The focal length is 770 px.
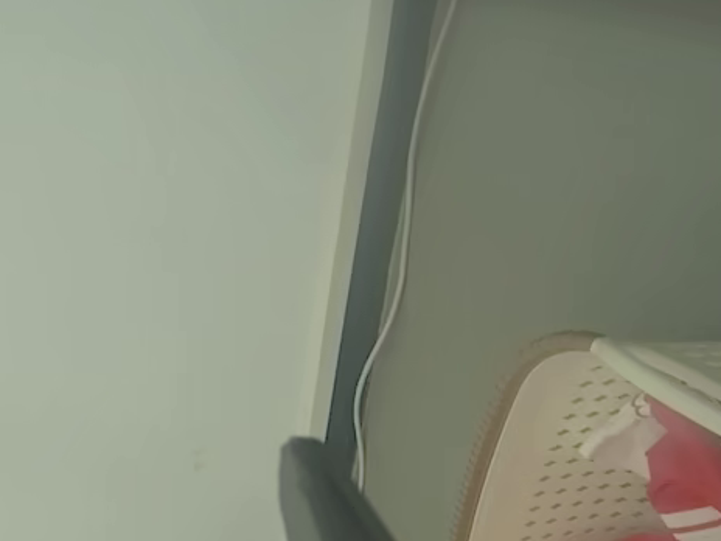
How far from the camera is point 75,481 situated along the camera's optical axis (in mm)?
790

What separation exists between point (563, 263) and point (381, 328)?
28.0 centimetres

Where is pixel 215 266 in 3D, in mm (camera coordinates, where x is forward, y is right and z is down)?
(781, -143, -3)

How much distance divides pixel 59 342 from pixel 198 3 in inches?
13.31

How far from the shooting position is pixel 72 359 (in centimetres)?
73.2

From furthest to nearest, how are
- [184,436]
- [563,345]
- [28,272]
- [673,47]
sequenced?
[184,436] → [28,272] → [673,47] → [563,345]

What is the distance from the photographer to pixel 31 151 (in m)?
0.632

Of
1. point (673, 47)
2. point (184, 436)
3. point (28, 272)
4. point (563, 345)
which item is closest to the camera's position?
point (563, 345)

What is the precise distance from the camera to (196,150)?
71.9 centimetres

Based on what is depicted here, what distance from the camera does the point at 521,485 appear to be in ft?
1.755

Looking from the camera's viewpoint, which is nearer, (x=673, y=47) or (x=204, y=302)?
(x=673, y=47)

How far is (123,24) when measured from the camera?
63.7cm

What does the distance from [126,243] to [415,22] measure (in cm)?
33.6

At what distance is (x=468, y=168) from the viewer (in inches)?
29.50

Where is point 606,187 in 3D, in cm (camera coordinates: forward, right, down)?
(61.7, 16.3, -5.5)

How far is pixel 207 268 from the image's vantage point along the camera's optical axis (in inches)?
30.62

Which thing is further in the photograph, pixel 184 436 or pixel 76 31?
pixel 184 436

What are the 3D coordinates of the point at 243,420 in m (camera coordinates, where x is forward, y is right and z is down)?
(0.882, -0.130, 0.174)

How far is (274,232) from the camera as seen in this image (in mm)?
804

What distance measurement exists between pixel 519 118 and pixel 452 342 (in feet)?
0.709

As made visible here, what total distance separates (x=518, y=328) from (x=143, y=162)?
35.1 centimetres

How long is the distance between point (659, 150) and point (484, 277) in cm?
20.1

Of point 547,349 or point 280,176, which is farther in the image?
point 280,176
